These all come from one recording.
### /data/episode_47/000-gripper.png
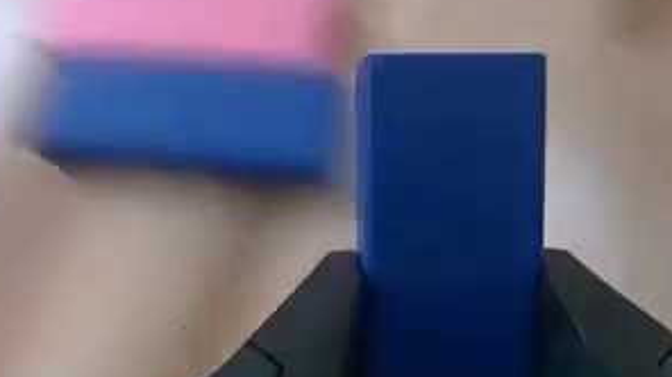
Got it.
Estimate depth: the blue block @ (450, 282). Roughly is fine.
Approx. 9 cm.

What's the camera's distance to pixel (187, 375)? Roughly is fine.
Approx. 16 cm.

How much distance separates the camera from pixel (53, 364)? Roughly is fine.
Approx. 17 cm.

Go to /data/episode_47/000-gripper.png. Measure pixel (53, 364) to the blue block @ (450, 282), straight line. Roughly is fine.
Approx. 11 cm.

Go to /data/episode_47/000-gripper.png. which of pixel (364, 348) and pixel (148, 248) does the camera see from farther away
Pixel (148, 248).

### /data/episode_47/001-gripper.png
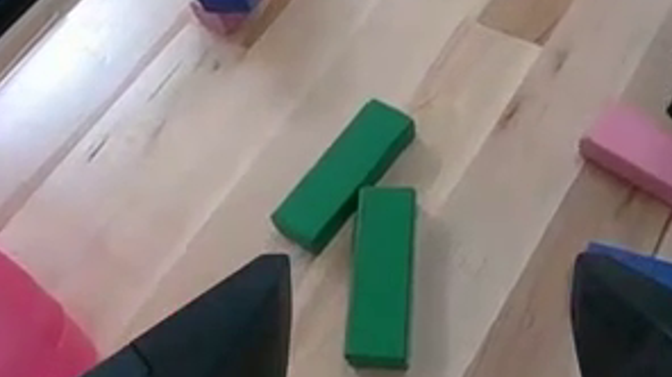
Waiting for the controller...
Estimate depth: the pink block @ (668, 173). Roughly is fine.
Approx. 30 cm.

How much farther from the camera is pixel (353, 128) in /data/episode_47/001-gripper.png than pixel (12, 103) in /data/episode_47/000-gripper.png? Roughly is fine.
14 cm.

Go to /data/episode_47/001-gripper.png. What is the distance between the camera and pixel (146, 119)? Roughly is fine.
Approx. 37 cm.

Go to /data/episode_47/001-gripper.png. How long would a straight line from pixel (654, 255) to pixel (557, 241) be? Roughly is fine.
Approx. 4 cm.

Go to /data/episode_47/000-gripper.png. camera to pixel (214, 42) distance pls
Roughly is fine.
Approx. 17 cm.

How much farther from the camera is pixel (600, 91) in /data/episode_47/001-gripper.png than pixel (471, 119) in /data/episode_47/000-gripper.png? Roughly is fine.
24 cm.

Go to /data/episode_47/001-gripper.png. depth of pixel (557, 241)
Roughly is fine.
Approx. 30 cm.

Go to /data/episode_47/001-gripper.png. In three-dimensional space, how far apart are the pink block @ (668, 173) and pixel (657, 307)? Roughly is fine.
Approx. 23 cm.

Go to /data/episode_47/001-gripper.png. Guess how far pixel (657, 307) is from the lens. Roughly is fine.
Approx. 9 cm.

